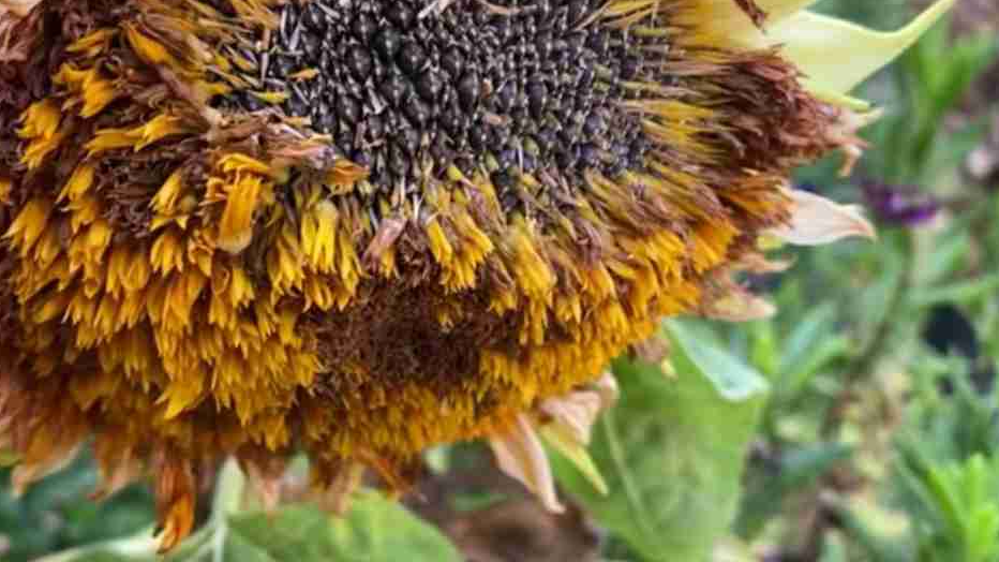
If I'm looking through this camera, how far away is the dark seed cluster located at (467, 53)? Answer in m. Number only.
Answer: 0.377
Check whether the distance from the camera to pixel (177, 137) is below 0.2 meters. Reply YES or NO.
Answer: NO.
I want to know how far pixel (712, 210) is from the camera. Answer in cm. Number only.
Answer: 40.8
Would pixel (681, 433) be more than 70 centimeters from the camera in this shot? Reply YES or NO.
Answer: NO.
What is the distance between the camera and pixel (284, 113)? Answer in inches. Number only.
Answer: 14.5
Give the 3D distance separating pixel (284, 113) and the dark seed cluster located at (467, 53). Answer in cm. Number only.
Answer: 3.5
